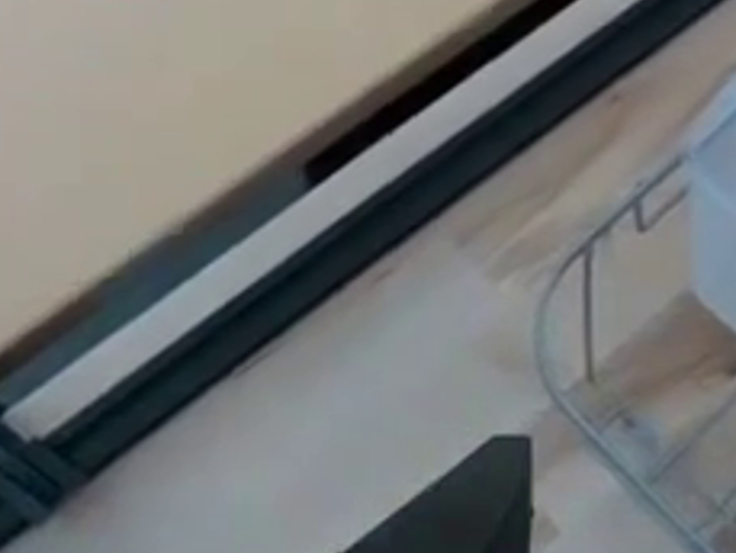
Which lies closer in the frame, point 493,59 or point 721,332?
point 721,332

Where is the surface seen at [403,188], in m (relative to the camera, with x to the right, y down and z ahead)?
(0.017, -0.039, 0.468)

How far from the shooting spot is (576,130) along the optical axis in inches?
18.87

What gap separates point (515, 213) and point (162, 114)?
0.17m

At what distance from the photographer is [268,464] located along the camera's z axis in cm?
44.0

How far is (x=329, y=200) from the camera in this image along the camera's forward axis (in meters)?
0.47

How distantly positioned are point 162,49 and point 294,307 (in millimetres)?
152

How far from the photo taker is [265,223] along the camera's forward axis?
0.50 metres

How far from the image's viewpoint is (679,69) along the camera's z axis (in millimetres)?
486

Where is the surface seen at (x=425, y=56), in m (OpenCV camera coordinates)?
(0.030, -0.107, 0.513)

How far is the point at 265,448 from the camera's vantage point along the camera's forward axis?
44.2 cm

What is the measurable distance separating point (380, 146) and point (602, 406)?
153 millimetres

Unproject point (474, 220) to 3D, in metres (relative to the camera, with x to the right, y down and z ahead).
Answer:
(0.049, -0.025, 0.468)

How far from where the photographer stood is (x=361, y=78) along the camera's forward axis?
0.51 metres

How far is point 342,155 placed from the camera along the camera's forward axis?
0.51 m

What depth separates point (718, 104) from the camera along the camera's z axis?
1.053ft

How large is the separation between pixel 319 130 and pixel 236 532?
189 mm

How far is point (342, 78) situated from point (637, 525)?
24.9cm

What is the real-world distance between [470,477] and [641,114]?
415 millimetres
